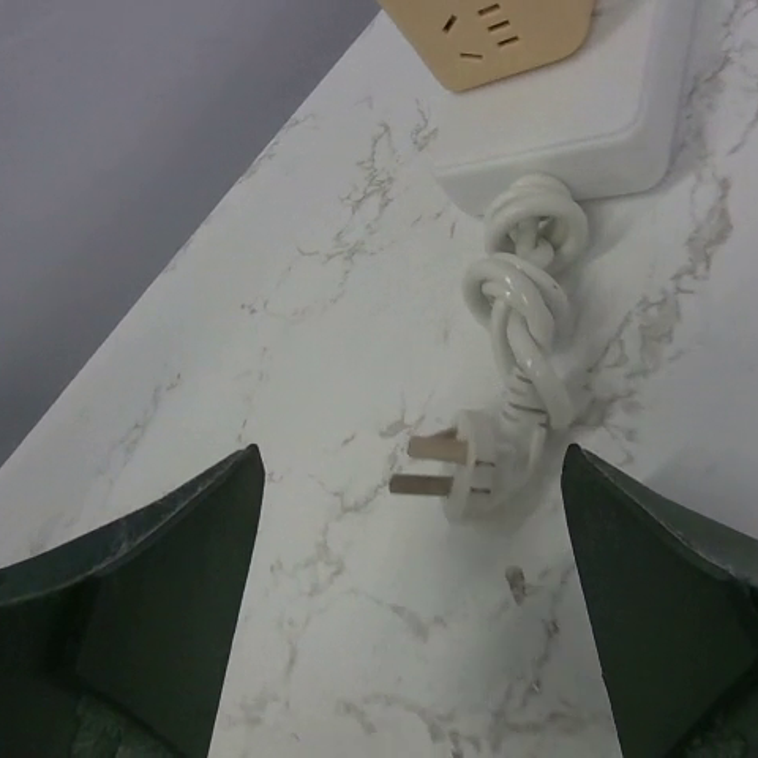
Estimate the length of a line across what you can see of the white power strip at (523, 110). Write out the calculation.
Real size: about 8.2 cm
Opposite edges: (438, 123), (680, 87)
Size in pixels = sqrt((680 - 438)^2 + (123 - 87)^2) = 245 px
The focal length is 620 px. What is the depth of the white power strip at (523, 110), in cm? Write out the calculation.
Distance from the camera = focal length * real size / size in pixels = 620 * 8.2 / 245 = 20.8 cm
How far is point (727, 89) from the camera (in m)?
0.198
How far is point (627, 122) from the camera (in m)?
0.181
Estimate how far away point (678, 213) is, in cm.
19.2
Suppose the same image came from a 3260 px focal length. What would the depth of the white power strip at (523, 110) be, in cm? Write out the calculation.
Distance from the camera = focal length * real size / size in pixels = 3260 * 8.2 / 245 = 109.1 cm
